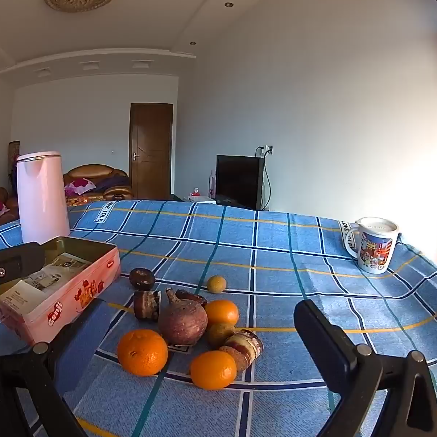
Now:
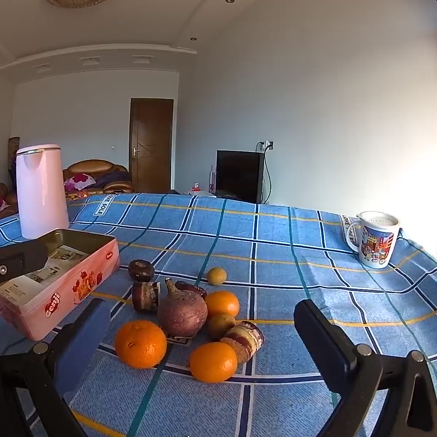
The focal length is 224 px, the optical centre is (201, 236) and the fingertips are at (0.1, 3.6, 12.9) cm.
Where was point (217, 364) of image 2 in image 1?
[217, 372]
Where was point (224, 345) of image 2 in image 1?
[223, 353]
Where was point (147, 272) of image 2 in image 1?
[148, 281]
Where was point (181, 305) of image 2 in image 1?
[182, 314]
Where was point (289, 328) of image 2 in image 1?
[287, 335]
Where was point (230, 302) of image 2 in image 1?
[230, 311]
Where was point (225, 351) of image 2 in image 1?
[224, 359]
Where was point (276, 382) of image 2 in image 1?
[274, 388]
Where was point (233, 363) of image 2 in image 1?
[233, 371]
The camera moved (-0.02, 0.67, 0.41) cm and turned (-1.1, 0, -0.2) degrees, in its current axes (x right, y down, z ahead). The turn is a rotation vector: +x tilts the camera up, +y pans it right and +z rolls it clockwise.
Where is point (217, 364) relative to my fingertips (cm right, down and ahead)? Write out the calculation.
Same point in image 1: (217, 372)
Lens distortion: too large to triangulate
Depth by eye ~ 15.3 cm
Right of the camera ~ 1.3 cm
Down from the camera ~ 9.9 cm
From the fingertips = (right, down, depth) - fingertips = (1.3, 9.9, 15.3) - (0.1, 3.6, 12.9) = (1.2, 6.3, 2.4) cm
Between the fingers? no
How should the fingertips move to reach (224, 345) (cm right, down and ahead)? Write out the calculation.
Same point in image 1: (223, 353)
Lens distortion: too large to triangulate
Depth by eye ~ 16.6 cm
Right of the camera ~ 1.9 cm
Down from the camera ~ 8.9 cm
From the fingertips = (right, down, depth) - fingertips = (1.9, 8.9, 16.6) - (0.1, 3.6, 12.9) = (1.8, 5.3, 3.7) cm
Between the fingers? no
